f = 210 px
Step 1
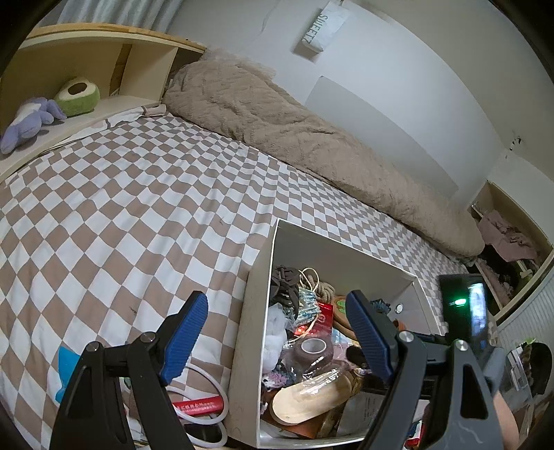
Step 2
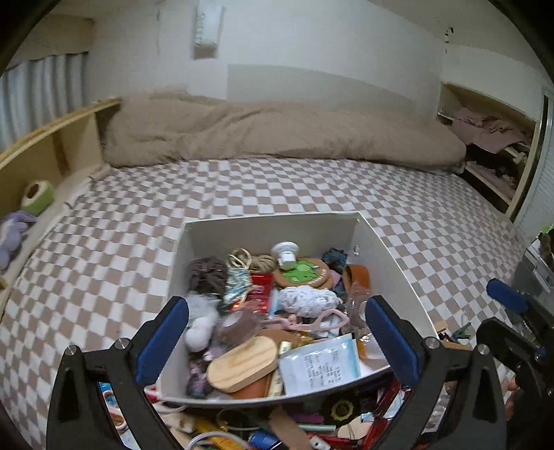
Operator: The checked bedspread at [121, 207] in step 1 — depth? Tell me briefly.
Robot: It's about 289 mm away.
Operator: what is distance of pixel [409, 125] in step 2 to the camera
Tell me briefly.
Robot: That's 871 mm.
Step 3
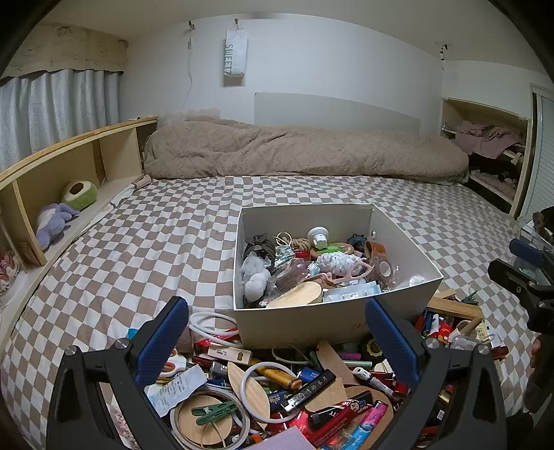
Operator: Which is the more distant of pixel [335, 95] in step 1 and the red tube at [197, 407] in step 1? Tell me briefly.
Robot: Pixel [335, 95] in step 1 is further away.
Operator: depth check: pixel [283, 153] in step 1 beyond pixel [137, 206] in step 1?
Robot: Yep
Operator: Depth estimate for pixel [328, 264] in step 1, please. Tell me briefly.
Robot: About 327 mm.
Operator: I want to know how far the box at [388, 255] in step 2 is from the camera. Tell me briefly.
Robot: About 284 mm.
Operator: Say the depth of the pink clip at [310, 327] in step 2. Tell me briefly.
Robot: That's 258 mm.
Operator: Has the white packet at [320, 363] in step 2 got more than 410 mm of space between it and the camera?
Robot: Nope
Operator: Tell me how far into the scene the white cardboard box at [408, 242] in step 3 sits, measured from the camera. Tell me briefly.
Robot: It's 332 mm away.
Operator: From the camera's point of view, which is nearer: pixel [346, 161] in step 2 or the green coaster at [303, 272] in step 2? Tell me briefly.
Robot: the green coaster at [303, 272] in step 2
